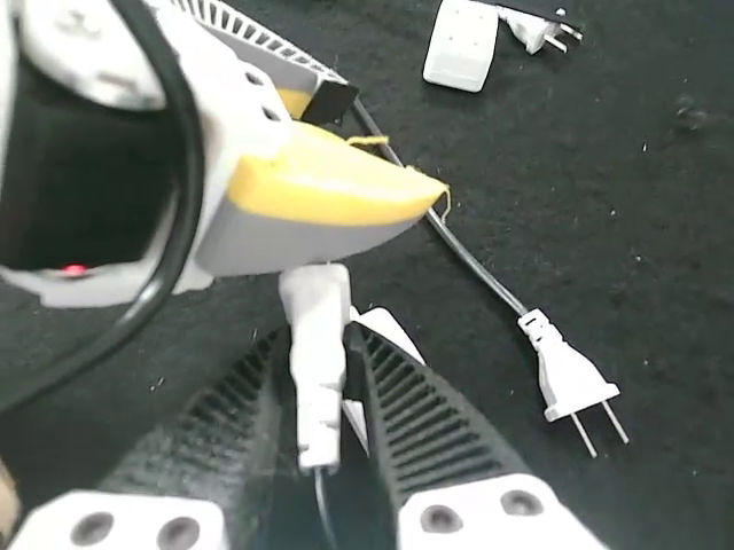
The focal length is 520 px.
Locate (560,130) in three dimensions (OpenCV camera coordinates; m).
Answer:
(0.095, -0.066, 0.250)

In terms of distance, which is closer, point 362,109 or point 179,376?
point 179,376

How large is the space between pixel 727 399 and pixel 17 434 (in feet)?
0.817

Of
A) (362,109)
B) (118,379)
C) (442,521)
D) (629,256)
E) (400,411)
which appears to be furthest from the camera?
(362,109)

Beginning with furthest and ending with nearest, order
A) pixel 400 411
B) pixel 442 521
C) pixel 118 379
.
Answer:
pixel 118 379 → pixel 400 411 → pixel 442 521

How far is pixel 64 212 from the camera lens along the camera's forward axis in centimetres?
7.8

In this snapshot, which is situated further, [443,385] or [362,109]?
[362,109]

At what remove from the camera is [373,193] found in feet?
0.345

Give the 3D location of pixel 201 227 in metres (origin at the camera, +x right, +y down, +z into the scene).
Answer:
(-0.028, -0.007, 0.090)

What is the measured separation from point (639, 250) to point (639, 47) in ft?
0.436

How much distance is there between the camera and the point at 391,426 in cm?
9.2

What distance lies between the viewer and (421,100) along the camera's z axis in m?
0.258

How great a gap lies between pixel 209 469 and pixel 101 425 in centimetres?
11.7

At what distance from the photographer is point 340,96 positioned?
148 millimetres

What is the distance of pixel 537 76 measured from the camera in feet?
0.881

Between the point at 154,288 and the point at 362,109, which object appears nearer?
the point at 154,288

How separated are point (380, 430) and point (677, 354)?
155 millimetres

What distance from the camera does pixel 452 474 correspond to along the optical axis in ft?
0.271

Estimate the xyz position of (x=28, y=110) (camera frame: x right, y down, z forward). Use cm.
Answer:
(-4.3, -2.0, 6.7)

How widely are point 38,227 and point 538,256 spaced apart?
0.603 feet

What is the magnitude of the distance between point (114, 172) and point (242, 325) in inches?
4.93

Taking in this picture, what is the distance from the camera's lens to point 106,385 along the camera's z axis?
18.5 centimetres

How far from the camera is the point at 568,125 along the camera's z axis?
0.252 m
